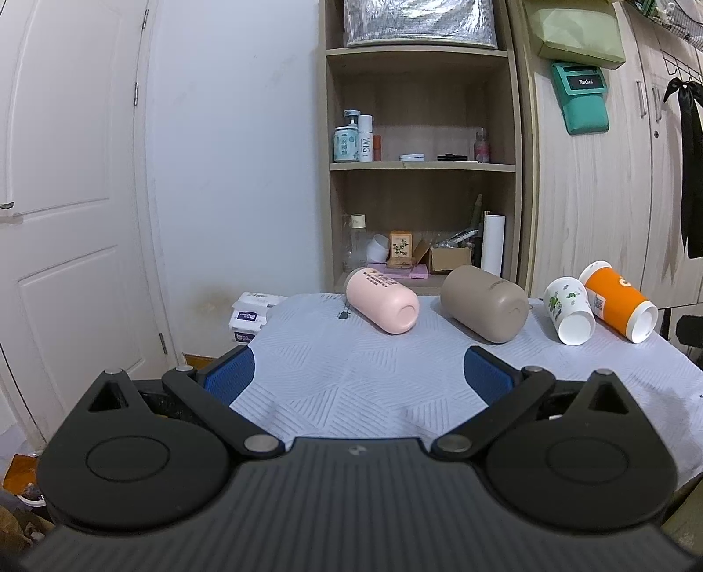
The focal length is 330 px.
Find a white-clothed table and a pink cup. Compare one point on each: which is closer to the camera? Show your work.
White-clothed table: pixel (352, 374), depth ~ 31.9 cm
Pink cup: pixel (381, 300), depth ~ 39.5 cm
Comparison: 31.9 < 39.5
Answer: white-clothed table
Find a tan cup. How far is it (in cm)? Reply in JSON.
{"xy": [483, 302], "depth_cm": 35.6}
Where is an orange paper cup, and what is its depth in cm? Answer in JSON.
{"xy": [620, 302], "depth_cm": 34.3}
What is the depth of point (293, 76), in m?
1.030
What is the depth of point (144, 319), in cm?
117.7
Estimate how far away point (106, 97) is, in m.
0.828
